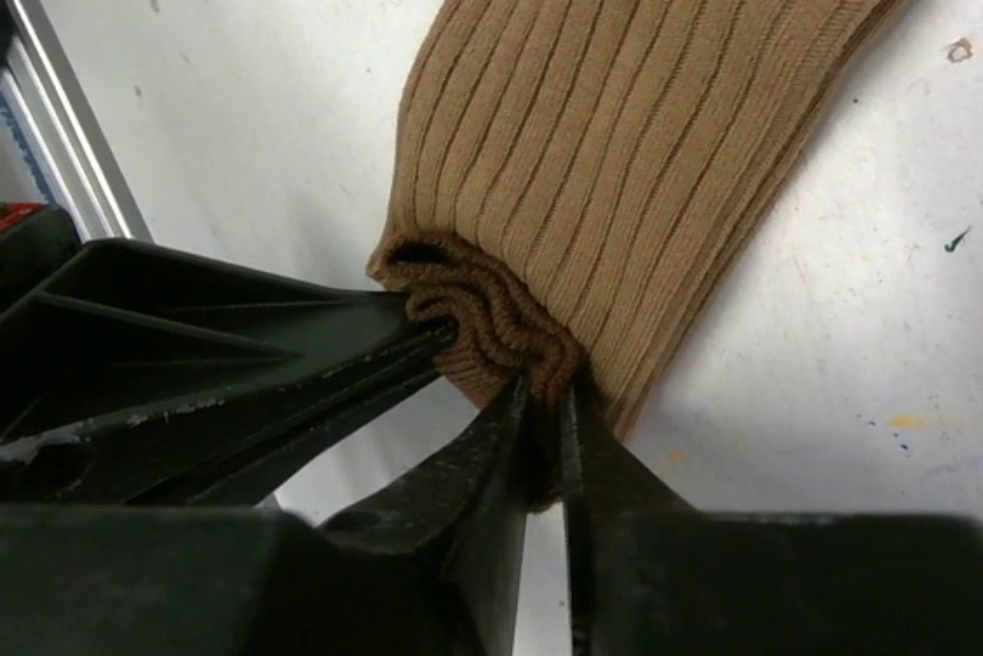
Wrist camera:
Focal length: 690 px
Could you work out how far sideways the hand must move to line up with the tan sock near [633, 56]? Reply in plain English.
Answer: About 1.5 centimeters right, I think.
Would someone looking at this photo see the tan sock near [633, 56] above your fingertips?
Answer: Yes.
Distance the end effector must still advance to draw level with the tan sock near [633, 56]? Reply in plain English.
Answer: 2.3 centimeters more.
